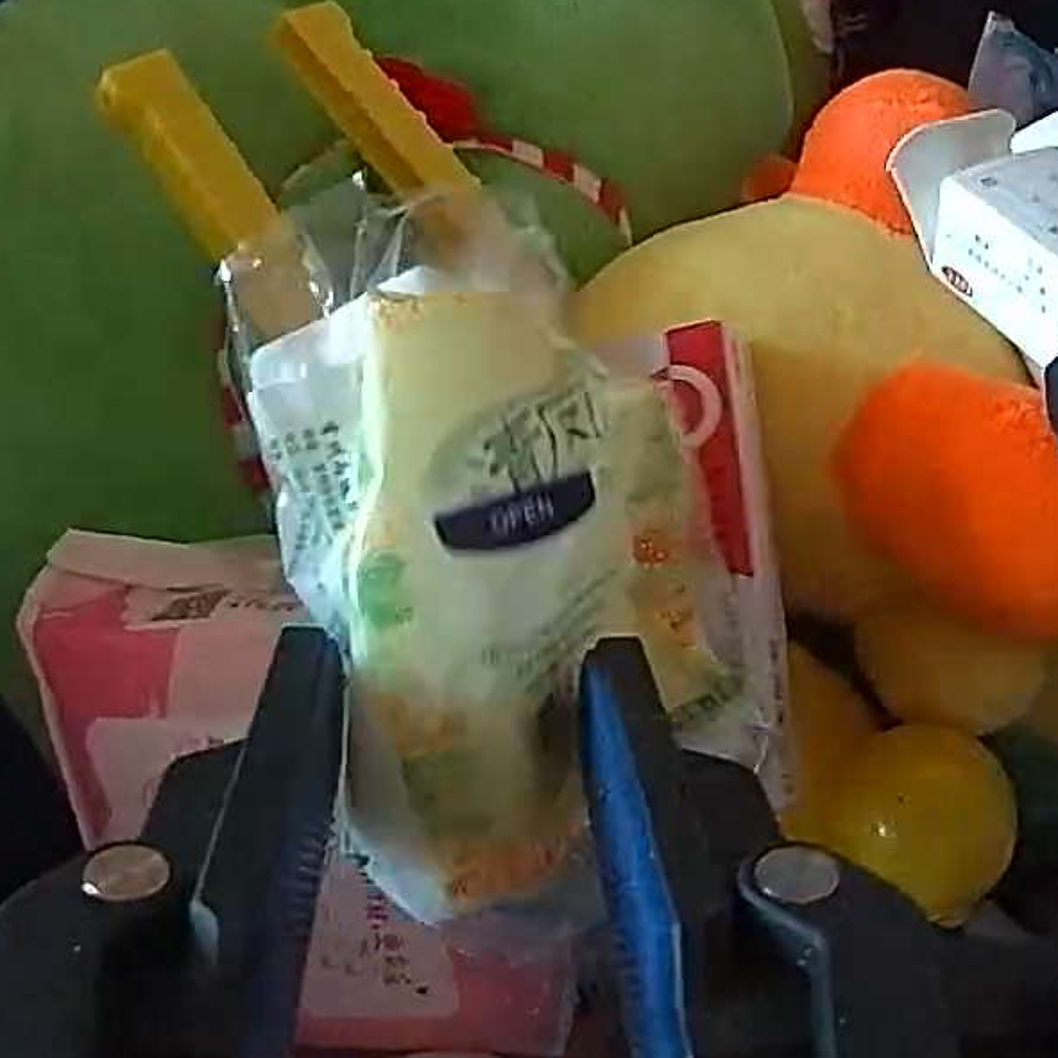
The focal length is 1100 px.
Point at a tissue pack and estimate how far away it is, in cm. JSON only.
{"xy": [491, 537], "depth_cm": 11.4}
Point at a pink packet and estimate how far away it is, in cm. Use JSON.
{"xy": [169, 663], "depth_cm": 13.8}
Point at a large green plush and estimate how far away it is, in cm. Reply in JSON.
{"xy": [133, 179], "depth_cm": 16.8}
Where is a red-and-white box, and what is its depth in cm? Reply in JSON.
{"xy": [724, 466], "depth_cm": 14.2}
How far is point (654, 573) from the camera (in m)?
0.127
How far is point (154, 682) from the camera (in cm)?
13.9
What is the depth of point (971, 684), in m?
0.151
